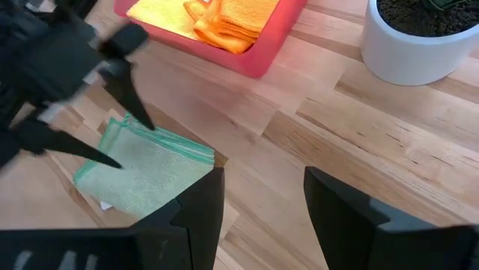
which is farther from the gripper fingertips, the teal towel seen at (x=167, y=161) or the rigid pink tray seen at (x=250, y=64)? Answer: The teal towel
Which one, the yellow towel seen at (x=163, y=13) or the white pot seen at (x=408, y=59), is closer to the gripper's fingertips? Answer: The white pot
